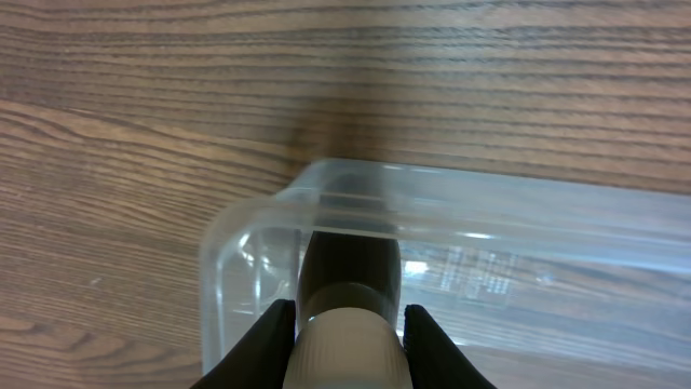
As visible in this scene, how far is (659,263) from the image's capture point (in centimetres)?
19.9

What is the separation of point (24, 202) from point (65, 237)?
0.031m

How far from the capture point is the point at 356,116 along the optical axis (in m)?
0.185

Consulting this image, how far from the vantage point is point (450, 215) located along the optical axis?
199 millimetres

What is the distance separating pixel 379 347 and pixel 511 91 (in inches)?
5.98

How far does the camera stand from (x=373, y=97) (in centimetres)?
18.1

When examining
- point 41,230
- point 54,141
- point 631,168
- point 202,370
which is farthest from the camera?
point 202,370

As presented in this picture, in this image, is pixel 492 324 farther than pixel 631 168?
Yes

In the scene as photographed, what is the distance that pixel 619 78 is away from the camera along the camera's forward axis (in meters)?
0.169

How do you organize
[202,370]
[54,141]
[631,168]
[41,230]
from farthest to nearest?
1. [202,370]
2. [41,230]
3. [54,141]
4. [631,168]

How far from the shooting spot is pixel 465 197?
0.640 ft

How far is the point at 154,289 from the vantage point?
23.4 cm

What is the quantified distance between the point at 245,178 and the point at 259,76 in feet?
0.189

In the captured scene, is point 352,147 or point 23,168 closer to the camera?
point 352,147

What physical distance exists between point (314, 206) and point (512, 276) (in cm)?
12.6

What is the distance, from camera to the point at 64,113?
19.8 cm

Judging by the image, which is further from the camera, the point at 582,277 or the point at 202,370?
the point at 202,370

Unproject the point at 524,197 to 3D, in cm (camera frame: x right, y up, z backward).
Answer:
(9.7, -0.1, -19.2)

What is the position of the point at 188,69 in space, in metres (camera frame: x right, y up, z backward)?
(-0.084, 0.067, -0.184)

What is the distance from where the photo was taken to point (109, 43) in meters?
0.183

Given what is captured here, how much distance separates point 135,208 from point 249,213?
7.5 centimetres

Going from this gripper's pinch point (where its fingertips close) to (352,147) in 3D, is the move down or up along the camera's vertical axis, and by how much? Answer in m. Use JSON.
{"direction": "up", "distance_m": 0.060}

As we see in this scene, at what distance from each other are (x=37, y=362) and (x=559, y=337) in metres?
0.379

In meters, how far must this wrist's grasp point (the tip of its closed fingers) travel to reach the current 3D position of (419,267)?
0.125

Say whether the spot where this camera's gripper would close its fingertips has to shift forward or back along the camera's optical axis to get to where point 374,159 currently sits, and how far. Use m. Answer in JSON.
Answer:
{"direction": "forward", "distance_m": 0.097}

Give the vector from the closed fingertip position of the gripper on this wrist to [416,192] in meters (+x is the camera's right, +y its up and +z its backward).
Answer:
(0.039, 0.035, -0.101)

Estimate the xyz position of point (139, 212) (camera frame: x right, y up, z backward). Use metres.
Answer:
(-0.129, -0.010, -0.215)
